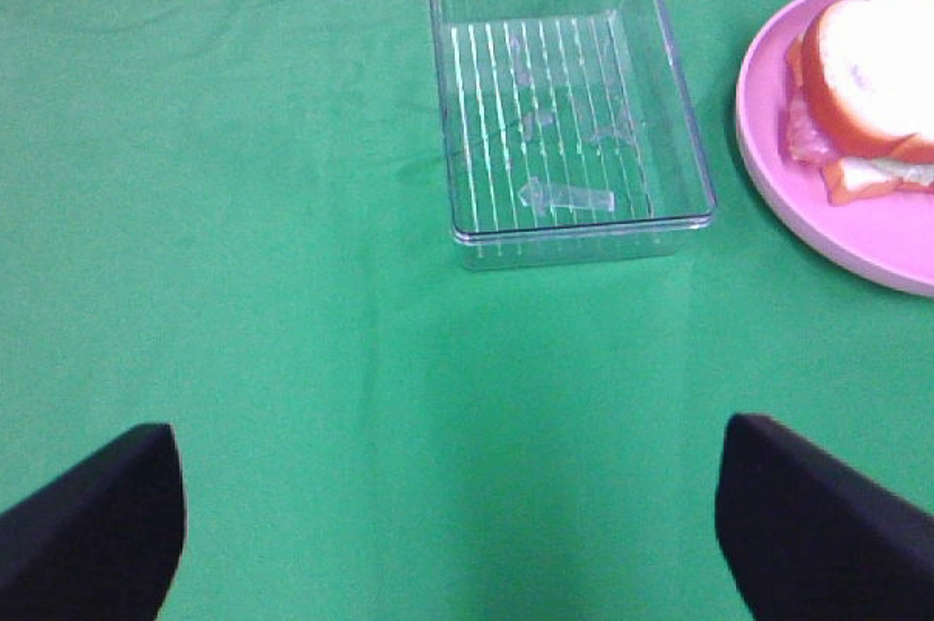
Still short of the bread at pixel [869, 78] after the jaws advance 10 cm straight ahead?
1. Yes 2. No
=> 1
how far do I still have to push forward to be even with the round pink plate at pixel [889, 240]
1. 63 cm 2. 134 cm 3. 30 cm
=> 3
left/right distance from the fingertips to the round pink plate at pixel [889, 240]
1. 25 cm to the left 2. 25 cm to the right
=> 2
